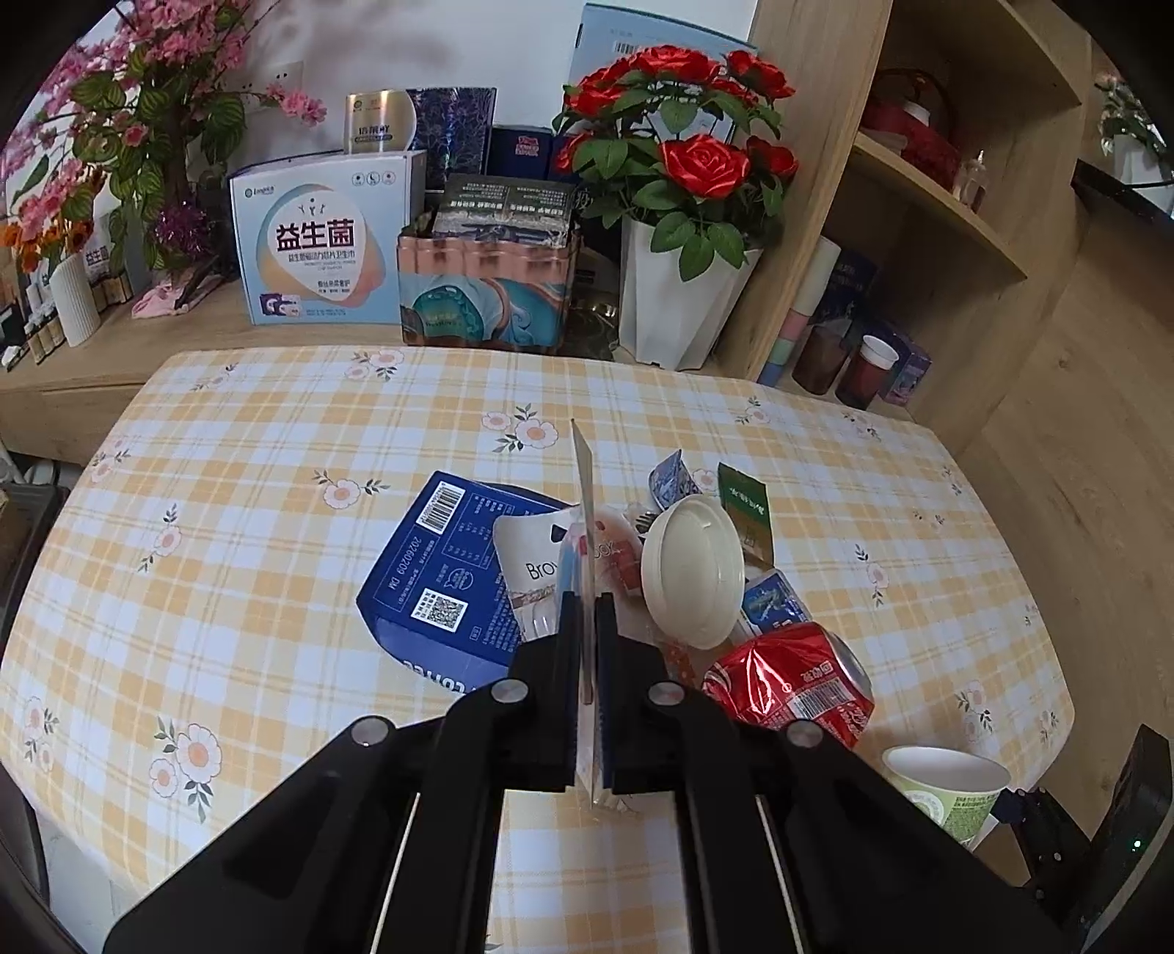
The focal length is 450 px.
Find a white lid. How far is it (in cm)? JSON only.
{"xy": [690, 568], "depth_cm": 27.5}
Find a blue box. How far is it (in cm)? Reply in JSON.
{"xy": [434, 601], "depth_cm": 23.9}
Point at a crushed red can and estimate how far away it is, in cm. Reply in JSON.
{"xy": [789, 674], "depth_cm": 21.0}
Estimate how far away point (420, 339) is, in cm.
49.6
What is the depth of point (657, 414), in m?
0.459
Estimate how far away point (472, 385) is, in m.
0.439
